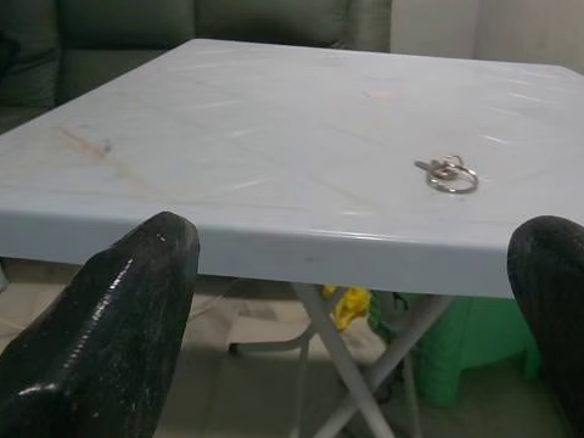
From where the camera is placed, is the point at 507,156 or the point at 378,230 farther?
the point at 507,156

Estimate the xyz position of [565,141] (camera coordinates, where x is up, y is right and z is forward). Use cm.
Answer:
(8.2, 29.2, 51.8)

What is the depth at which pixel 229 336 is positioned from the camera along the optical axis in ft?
4.149

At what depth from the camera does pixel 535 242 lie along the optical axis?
90mm

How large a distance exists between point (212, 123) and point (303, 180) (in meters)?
0.166

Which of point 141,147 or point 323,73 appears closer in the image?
point 141,147

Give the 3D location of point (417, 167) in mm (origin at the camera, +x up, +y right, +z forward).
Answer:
(45, 109, 427)

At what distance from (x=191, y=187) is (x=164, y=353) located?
30.4 cm

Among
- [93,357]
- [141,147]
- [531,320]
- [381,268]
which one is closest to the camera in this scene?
[93,357]

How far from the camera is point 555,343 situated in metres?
0.084

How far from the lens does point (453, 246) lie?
12.15 inches

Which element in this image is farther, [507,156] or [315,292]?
[315,292]

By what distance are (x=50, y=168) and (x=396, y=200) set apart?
267mm

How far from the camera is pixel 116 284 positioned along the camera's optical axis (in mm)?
71

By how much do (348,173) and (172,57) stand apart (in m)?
0.533

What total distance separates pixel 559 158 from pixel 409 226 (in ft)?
0.767

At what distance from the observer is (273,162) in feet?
1.401

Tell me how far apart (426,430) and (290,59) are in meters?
0.768

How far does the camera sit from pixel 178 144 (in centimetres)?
45.6

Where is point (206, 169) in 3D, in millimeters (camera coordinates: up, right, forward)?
(40, -69, 406)

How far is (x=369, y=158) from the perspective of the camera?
1.452ft

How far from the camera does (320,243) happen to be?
1.032 feet

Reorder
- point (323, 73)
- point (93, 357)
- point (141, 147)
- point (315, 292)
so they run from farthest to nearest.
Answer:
1. point (323, 73)
2. point (315, 292)
3. point (141, 147)
4. point (93, 357)
